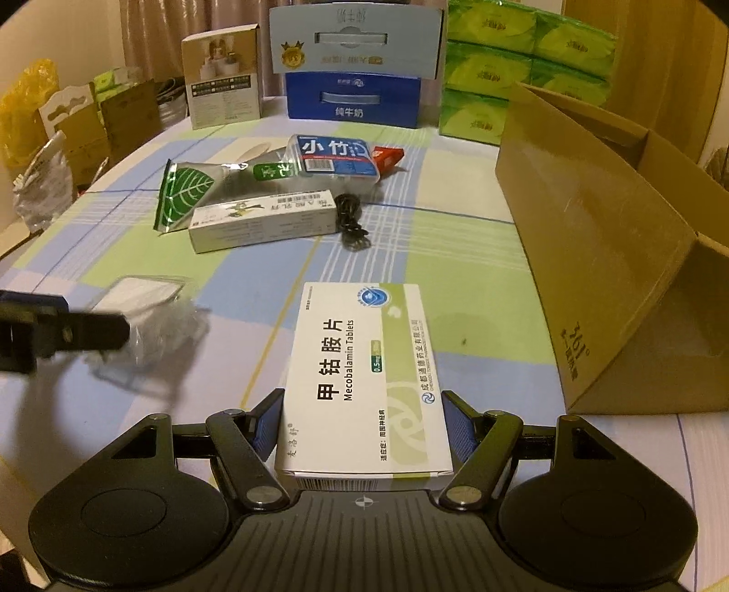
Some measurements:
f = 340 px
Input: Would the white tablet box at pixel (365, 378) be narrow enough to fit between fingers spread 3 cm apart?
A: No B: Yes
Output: A: No
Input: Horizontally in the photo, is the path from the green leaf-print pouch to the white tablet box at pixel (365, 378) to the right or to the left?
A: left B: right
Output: B: right
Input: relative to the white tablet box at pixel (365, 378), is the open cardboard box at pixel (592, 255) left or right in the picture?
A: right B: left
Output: A: right
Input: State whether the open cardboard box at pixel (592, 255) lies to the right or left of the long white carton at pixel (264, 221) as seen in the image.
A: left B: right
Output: B: right
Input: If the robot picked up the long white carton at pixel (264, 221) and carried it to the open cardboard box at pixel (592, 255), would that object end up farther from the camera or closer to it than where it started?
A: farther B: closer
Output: B: closer
